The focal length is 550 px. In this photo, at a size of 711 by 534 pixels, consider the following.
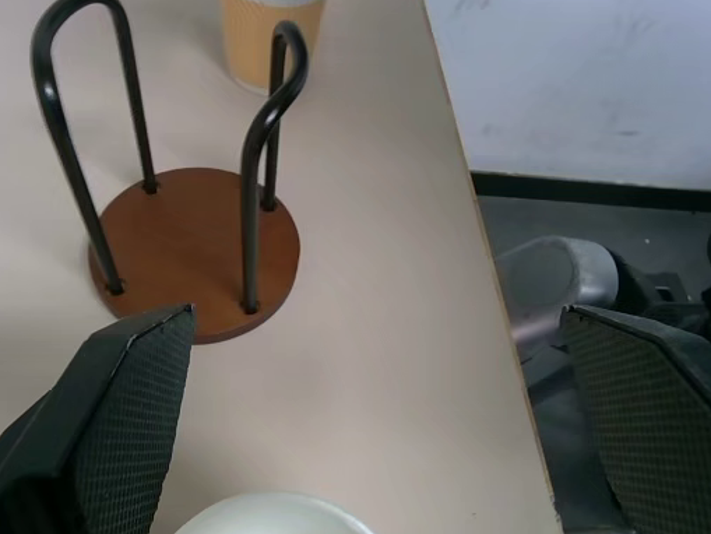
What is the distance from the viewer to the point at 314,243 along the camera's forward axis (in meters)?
0.298

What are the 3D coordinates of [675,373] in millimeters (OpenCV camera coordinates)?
(42, 14, 74)

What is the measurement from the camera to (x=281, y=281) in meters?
0.274

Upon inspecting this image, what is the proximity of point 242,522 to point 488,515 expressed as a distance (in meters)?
0.128

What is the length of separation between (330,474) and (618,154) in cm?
104.2

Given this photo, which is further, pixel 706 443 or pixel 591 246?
pixel 591 246

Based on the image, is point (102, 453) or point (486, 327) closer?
point (102, 453)

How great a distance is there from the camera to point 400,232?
0.312 m

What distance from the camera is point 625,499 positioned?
8.5cm

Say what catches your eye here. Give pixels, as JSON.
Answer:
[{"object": "holder", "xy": [196, 243]}]

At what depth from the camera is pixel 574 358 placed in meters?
0.103

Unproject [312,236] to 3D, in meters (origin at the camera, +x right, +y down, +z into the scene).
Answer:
(-0.024, -0.016, 0.300)

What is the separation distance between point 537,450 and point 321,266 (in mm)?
138

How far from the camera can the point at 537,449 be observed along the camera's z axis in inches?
10.26

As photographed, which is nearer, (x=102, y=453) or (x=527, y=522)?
(x=102, y=453)

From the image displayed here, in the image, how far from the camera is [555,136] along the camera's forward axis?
3.463ft

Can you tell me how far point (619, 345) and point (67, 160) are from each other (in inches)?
6.64

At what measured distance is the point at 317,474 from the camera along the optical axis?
9.32 inches
